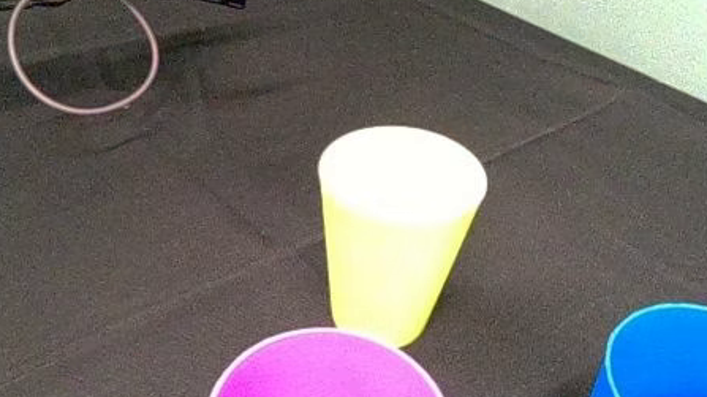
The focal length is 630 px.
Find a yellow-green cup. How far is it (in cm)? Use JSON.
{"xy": [402, 189], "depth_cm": 25.0}
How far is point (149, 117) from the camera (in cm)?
41.9
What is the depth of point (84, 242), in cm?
32.9
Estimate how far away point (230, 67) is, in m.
0.47
